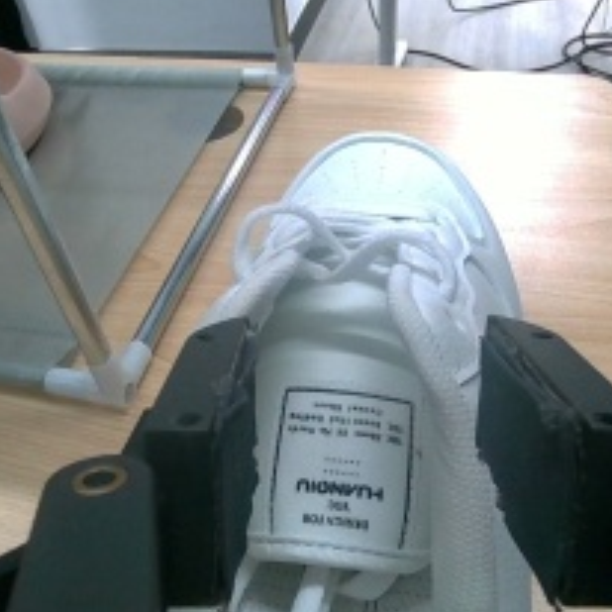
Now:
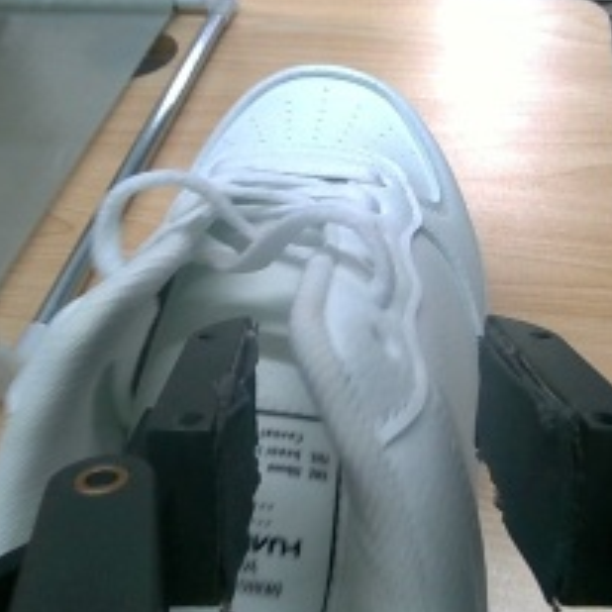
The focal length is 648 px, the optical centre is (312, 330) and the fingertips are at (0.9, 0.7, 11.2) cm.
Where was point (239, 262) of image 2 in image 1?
[332, 276]
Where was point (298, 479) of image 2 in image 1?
[379, 443]
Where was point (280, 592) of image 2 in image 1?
[367, 527]
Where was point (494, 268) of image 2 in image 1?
[527, 302]
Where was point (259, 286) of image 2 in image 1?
[346, 297]
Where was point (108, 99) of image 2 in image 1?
[187, 159]
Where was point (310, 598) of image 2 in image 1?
[391, 534]
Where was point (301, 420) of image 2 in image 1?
[379, 399]
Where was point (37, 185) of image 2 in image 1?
[128, 230]
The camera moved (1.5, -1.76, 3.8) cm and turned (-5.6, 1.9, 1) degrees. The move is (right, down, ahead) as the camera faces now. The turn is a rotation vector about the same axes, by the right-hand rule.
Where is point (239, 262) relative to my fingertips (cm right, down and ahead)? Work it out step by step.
In image 1: (332, 276)
Lens distortion: small
With the camera's turn undone = (332, 276) rotated by (5.6, -1.9, -1) degrees = (309, 211)
Shift in x = 309 − 239 = 70 px
Pixels from centre = 309 − 312 = -3 px
Depth = (focal length × move right − pixels from centre × move ahead) / shift = (648 × 1.5 − (-3) × 3.8) / 70 = (972 − (-11.4)) / 70 = 983.4 / 70 = 14.0 cm
Right of the camera = (x − centre x) × depth / focal length = (239 − 312) × 14.0 / 648 = -1.6 cm
Down from the camera = (y − centre y) × depth / focal length = (262 − 330) × 14.0 / 648 = -1.5 cm
Offset = (right, down, depth) − fingertips = (-1.6, -1.5, 14.0) − (0.9, 0.7, 11.2) = (-2.5, -2.2, 2.8) cm
Would the fingertips close on that exact spot? no
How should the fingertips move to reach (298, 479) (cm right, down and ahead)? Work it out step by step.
In image 1: (379, 443)
Lens distortion: small
With the camera's turn undone = (379, 443) rotated by (5.6, -1.9, -1) degrees = (358, 377)
Shift in y = 377 − 479 = -102 px
Pixels from centre = 377 − 330 = 47 px
Depth = (focal length × move down − pixels from centre × move ahead) / shift = (648 × (-1.76) − 47 × 3.8) / (-102) = (-1140.48 − 178.6) / (-102) = -1319.08 / (-102) = 12.9 cm
Right of the camera = (x − centre x) × depth / focal length = (298 − 312) × 12.9 / 648 = -0.3 cm
Down from the camera = (y − centre y) × depth / focal length = (479 − 330) × 12.9 / 648 = 3.0 cm
Offset = (right, down, depth) − fingertips = (-0.3, 3.0, 12.9) − (0.9, 0.7, 11.2) = (-1.2, 2.3, 1.7) cm
Would the fingertips close on that exact spot? no
